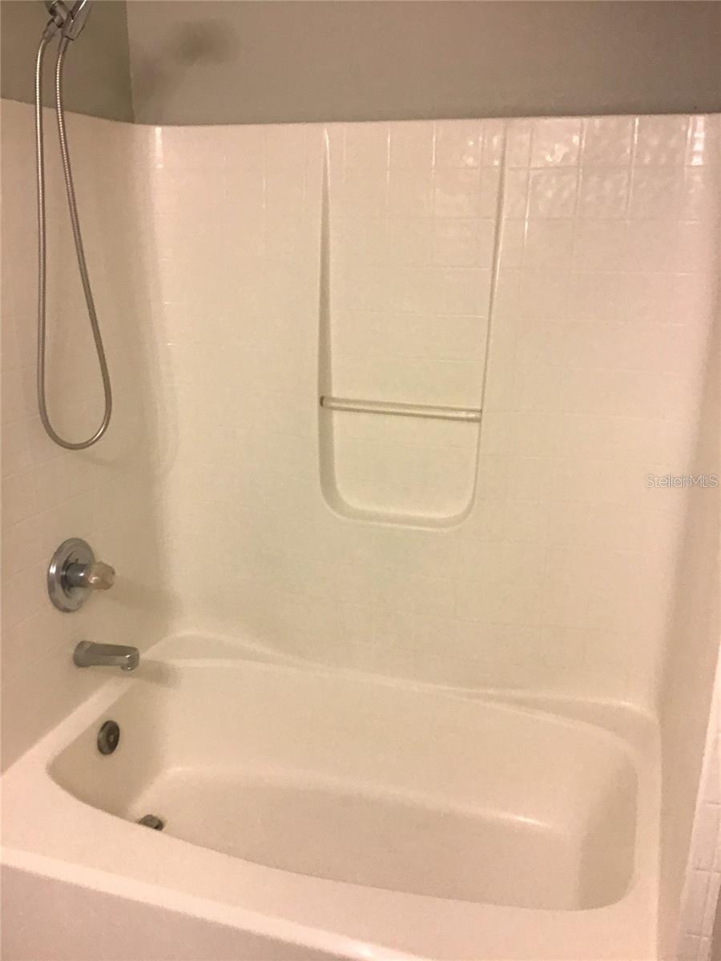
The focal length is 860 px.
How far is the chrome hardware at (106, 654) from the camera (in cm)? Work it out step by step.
Edges: (72, 654), (140, 658)
Real size: about 16.2 cm
Apparent size = sqrt((140 - 72)^2 + (658 - 654)^2) = 68 px
Distance = focal length * real size / apparent size = 860 * 16.2 / 68 = 204.9 cm
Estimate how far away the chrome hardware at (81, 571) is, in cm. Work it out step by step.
Edges: (96, 556), (50, 602)
Real size: about 15.2 cm
Apparent size = sqrt((96 - 50)^2 + (602 - 556)^2) = 65 px
Distance = focal length * real size / apparent size = 860 * 15.2 / 65 = 201.1 cm
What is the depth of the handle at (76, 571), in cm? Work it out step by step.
Edges: (95, 555), (50, 601)
Real size: about 15.1 cm
Apparent size = sqrt((95 - 50)^2 + (601 - 555)^2) = 64 px
Distance = focal length * real size / apparent size = 860 * 15.1 / 64 = 202.9 cm
